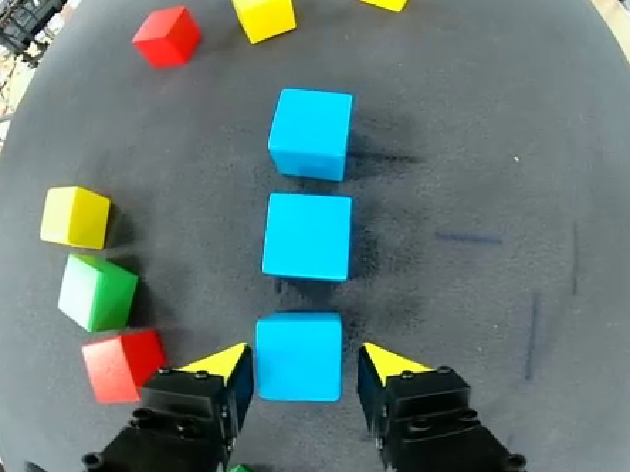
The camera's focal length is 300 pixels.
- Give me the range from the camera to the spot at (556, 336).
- I'd say 11.6 cm.
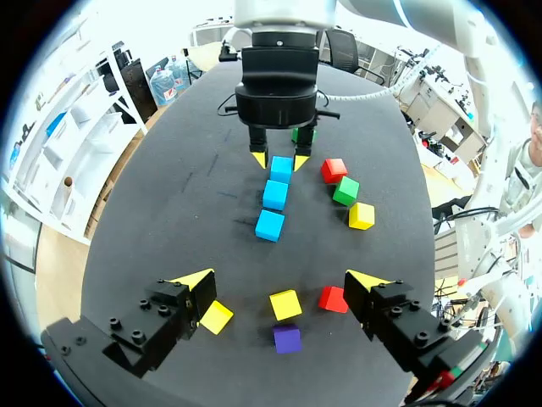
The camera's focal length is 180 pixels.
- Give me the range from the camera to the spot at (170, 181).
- I'd say 26.7 cm.
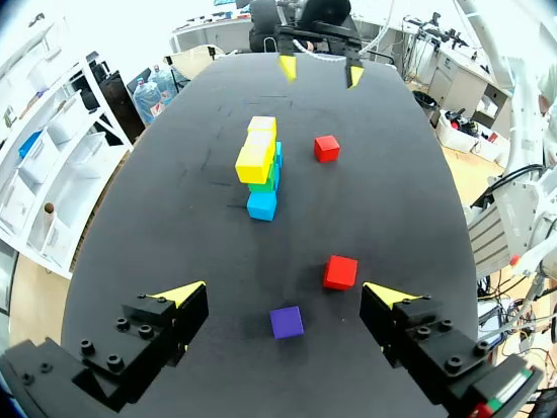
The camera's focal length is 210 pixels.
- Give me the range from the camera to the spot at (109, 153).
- I'd say 127.7 cm.
